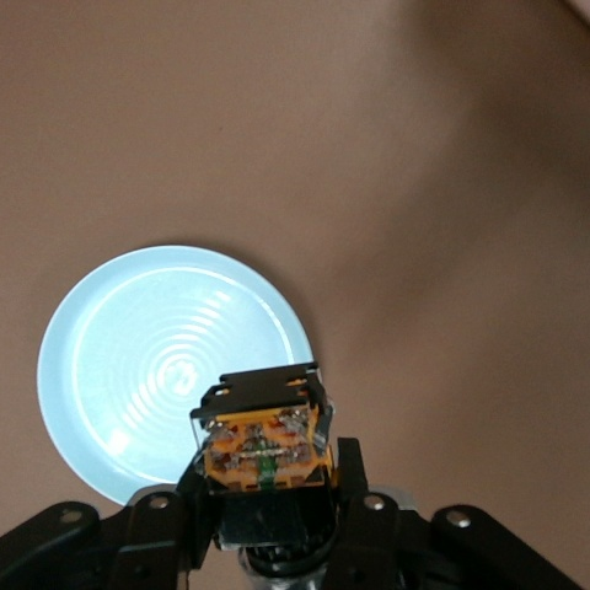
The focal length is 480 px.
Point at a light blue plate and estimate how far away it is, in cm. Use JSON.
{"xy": [166, 318], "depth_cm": 32.3}
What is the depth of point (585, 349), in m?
0.34
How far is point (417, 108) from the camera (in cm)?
32.3
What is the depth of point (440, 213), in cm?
33.0
